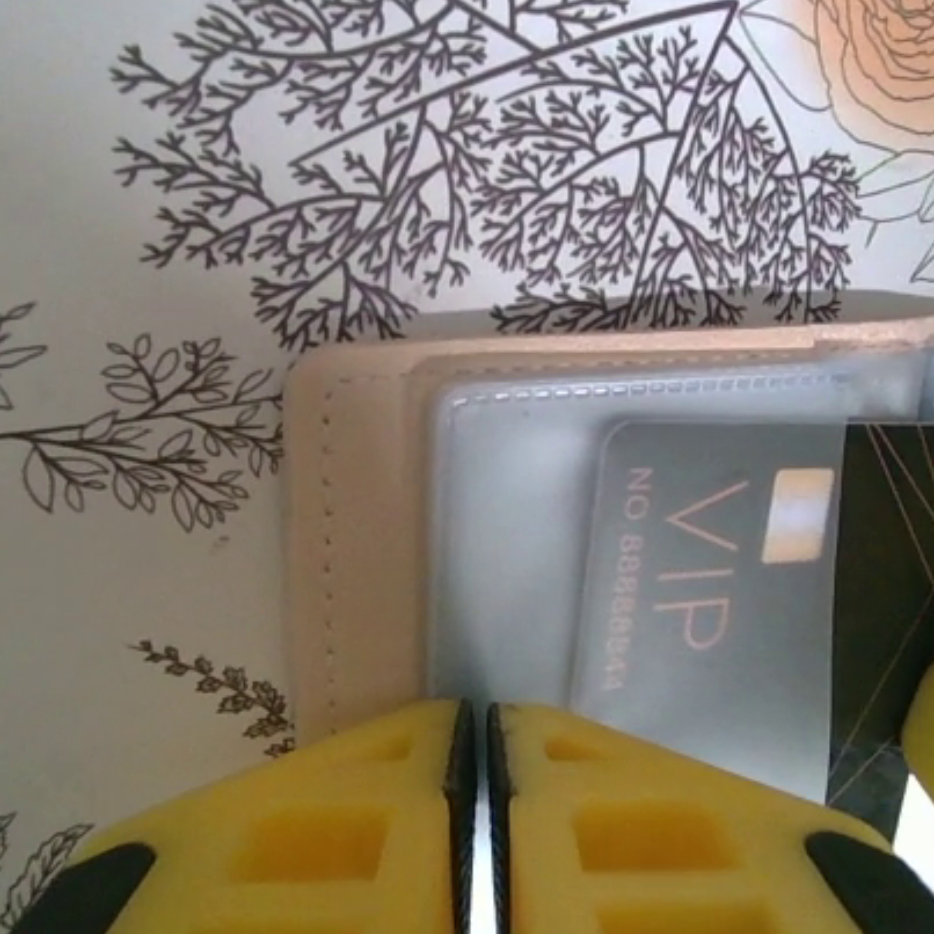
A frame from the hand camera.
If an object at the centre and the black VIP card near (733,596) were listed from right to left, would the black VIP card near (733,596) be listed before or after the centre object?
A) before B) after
A)

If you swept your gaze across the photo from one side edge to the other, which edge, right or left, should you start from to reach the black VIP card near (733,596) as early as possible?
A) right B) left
A)

